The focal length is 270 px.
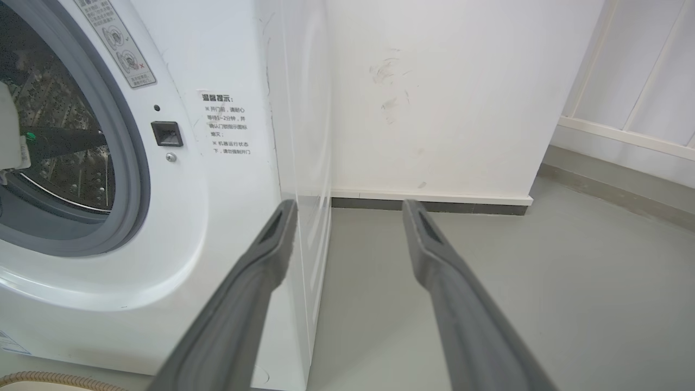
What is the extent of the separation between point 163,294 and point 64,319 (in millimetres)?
215

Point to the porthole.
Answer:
(117,163)

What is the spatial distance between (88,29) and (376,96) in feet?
2.255

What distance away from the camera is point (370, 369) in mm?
523

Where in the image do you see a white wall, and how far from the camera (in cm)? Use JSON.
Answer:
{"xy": [445, 92], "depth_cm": 77.1}

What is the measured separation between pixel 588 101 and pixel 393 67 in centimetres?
101.6

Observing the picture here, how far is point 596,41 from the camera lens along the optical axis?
1.021 metres

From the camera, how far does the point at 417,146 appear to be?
2.830 feet

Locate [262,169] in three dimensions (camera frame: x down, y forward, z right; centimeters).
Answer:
(-2.0, 22.8, -7.2)

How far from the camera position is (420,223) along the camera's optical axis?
0.326 ft

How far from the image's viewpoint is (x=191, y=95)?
0.197 metres

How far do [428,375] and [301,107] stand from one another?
1.783ft

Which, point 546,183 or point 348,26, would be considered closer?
point 348,26

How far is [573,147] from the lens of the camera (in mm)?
1273

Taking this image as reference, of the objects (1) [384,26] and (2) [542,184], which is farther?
(2) [542,184]

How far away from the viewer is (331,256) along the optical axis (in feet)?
2.589

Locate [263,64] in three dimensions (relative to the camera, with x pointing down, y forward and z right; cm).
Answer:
(-9.1, 18.8, -5.9)

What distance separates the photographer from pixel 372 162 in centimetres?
90.9

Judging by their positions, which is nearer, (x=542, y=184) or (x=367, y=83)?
(x=367, y=83)
